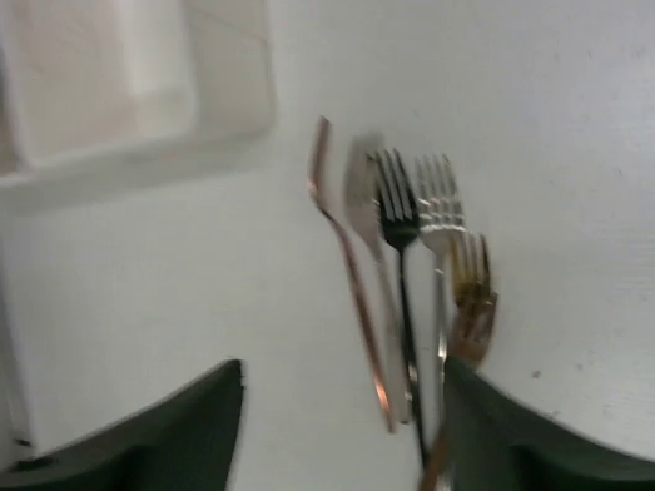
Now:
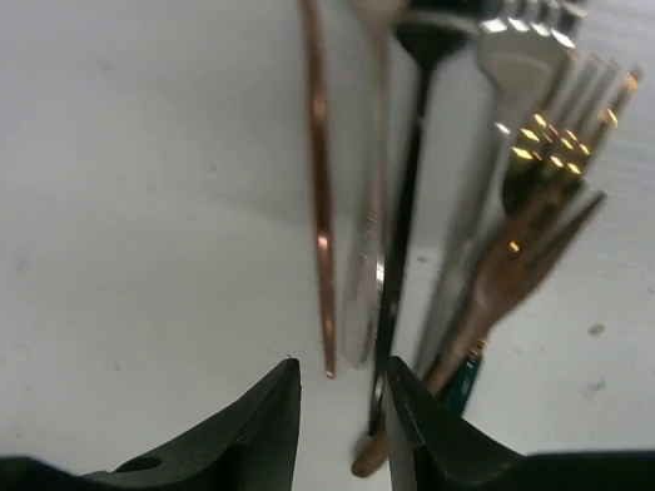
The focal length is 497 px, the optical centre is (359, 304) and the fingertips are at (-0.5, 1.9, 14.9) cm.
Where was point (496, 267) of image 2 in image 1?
[459, 341]
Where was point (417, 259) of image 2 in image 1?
[422, 348]
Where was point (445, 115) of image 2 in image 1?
[415, 271]
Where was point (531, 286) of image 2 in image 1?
[483, 351]
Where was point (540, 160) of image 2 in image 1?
[462, 282]
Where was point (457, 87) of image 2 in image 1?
[418, 256]
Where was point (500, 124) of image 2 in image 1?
[438, 269]
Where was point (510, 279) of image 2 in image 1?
[469, 349]
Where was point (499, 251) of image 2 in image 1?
[457, 332]
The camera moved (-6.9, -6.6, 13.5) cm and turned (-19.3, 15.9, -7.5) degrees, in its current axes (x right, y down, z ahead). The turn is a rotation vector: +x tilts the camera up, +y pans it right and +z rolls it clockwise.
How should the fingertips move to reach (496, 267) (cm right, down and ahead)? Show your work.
Match in image 1: (459, 341)
Lens distortion: small
Corrected for the turn = (459, 341) rotated by (19.3, -15.9, 7.5) degrees = (325, 175)
Disparity in x = 325 − 496 = -171 px
Pixels from centre = 325 − 359 = -34 px
Depth = (focal length × move right − pixels from centre × move ahead) ÷ disparity = (497 × (-6.9) − (-34) × 13.5) ÷ (-171) = (-3429.3 − (-459)) ÷ (-171) = -2970.3 ÷ (-171) = 17.4 cm
Right of the camera = (x − centre x) × depth ÷ focal length = (496 − 359) × 17.4 ÷ 497 = 4.8 cm
Down from the camera = (y − centre y) × depth ÷ focal length = (267 − 304) × 17.4 ÷ 497 = -1.3 cm
Offset = (right, down, depth) − fingertips = (4.8, -1.3, 17.4) − (-0.5, 1.9, 14.9) = (5.3, -3.2, 2.5) cm
Between the fingers? no
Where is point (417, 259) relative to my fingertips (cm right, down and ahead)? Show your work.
Match in image 1: (422, 348)
Lens distortion: small
Corrected for the turn = (422, 348) rotated by (19.3, -15.9, 7.5) degrees = (287, 176)
Disparity in x = 287 − 417 = -130 px
Pixels from centre = 287 − 359 = -72 px
Depth = (focal length × move right − pixels from centre × move ahead) ÷ disparity = (497 × (-6.9) − (-72) × 13.5) ÷ (-130) = (-3429.3 − (-972)) ÷ (-130) = -2457.3 ÷ (-130) = 18.9 cm
Right of the camera = (x − centre x) × depth ÷ focal length = (417 − 359) × 18.9 ÷ 497 = 2.2 cm
Down from the camera = (y − centre y) × depth ÷ focal length = (259 − 304) × 18.9 ÷ 497 = -1.7 cm
Offset = (right, down, depth) − fingertips = (2.2, -1.7, 18.9) − (-0.5, 1.9, 14.9) = (2.7, -3.6, 4.0) cm
Between the fingers? no
